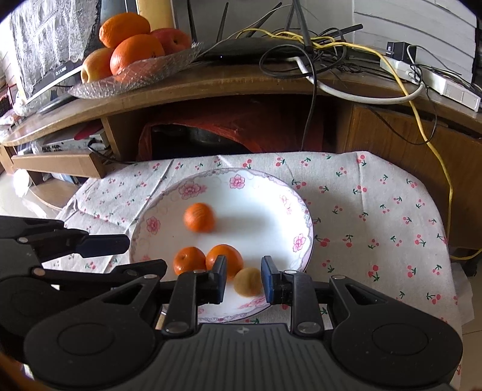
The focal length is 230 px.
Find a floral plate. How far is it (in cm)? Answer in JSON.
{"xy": [301, 207], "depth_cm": 21.9}
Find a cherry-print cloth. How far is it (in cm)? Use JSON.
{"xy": [376, 210], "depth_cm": 23.7}
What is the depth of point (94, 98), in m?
0.28
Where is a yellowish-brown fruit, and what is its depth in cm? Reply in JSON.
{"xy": [248, 282], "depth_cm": 17.5}
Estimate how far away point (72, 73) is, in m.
0.46
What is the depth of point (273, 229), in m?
0.23
